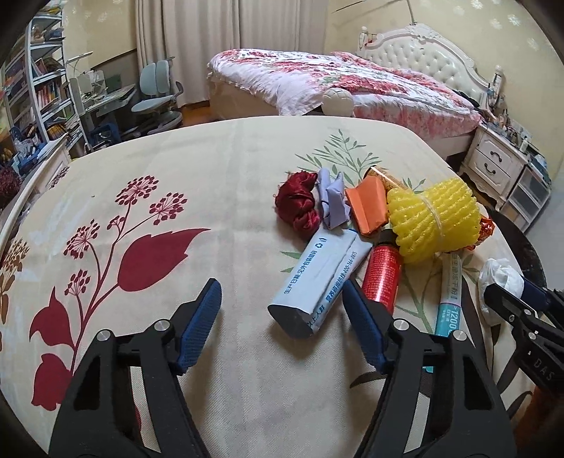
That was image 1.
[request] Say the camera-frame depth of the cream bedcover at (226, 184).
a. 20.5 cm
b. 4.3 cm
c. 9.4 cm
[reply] a
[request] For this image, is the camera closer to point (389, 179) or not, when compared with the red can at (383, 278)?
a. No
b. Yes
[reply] a
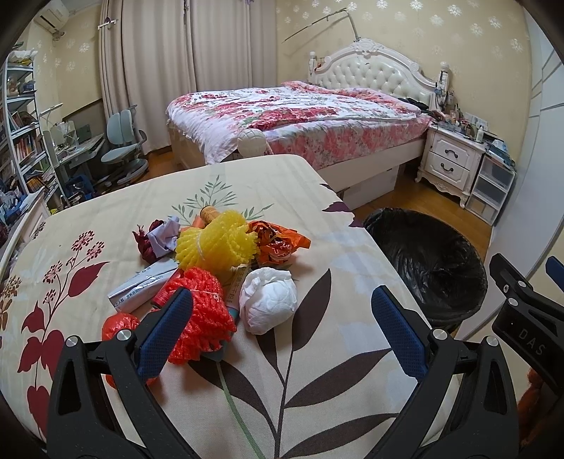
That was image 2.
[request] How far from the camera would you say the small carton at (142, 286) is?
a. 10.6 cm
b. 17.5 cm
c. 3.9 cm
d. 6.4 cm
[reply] b
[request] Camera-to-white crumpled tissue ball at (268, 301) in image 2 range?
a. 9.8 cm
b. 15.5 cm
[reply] b
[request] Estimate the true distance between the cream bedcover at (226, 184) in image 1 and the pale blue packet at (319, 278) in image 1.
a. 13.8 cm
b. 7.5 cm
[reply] a
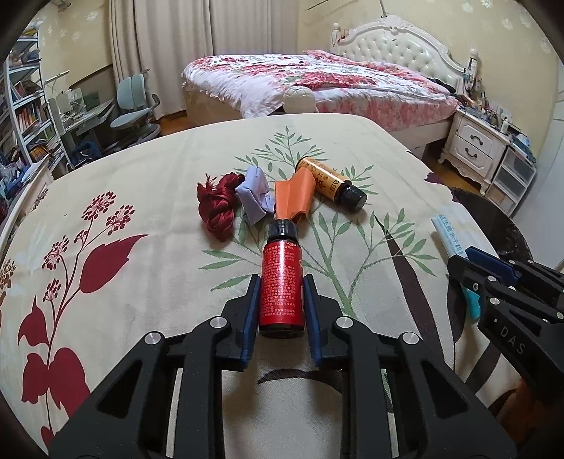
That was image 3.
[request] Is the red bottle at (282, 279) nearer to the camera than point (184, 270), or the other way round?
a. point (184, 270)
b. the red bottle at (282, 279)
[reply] b
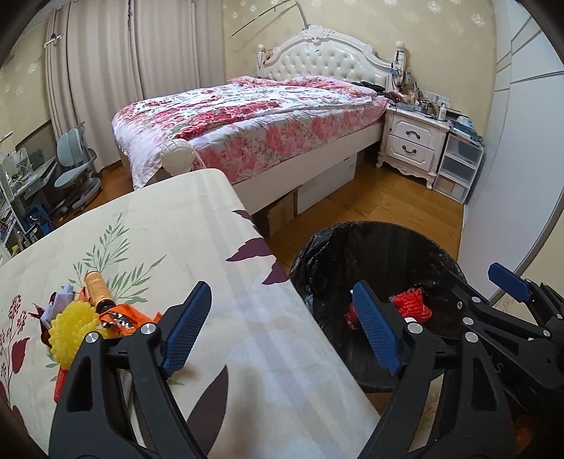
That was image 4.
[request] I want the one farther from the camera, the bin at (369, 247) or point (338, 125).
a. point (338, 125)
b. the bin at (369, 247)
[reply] a
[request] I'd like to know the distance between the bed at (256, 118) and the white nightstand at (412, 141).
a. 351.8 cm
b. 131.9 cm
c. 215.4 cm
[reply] b
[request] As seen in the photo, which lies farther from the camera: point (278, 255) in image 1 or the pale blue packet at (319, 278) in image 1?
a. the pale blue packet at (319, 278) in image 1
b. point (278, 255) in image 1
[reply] b
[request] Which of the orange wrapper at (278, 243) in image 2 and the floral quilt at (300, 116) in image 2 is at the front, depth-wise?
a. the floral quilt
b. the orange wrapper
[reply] b
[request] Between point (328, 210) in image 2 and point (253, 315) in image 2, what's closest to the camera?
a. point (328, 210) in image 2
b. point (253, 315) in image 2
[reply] b
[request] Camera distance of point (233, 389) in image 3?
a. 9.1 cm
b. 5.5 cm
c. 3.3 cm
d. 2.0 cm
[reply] a
